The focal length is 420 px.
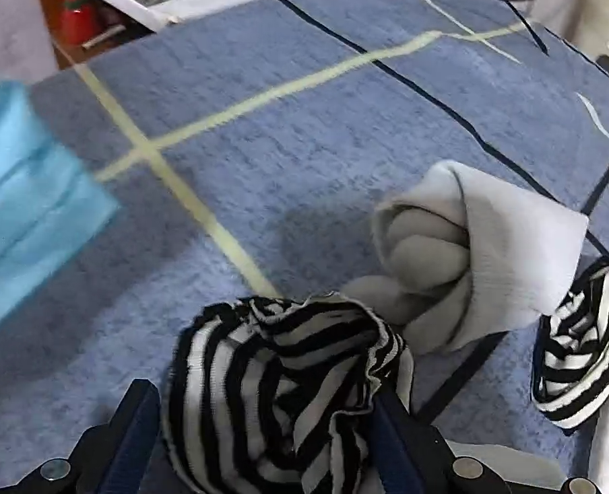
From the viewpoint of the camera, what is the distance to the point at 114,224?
140mm

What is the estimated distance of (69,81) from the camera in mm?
183

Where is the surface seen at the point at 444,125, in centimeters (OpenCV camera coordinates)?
(7.3, -6.3, 19.8)

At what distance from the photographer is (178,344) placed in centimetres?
11.9

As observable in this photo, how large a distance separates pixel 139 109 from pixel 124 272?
0.088 m

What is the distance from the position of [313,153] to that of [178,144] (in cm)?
5.7

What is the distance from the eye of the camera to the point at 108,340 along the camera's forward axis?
117 mm

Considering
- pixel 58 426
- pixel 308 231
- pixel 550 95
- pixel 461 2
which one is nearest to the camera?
pixel 58 426

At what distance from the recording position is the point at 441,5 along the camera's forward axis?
0.992ft

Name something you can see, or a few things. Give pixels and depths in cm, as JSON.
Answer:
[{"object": "striped sock ball", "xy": [281, 415], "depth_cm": 10.7}, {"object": "grey sock", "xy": [460, 260], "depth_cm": 11.1}]

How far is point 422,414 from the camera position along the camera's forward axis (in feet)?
0.385

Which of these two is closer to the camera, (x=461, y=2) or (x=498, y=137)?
(x=498, y=137)

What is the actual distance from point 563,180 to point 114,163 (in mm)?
223

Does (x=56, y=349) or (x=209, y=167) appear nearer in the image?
(x=56, y=349)

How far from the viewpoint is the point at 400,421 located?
8.9cm

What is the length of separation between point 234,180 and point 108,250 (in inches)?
2.16

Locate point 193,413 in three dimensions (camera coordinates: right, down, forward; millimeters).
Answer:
(-30, 46, 105)

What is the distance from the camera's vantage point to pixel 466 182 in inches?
4.63
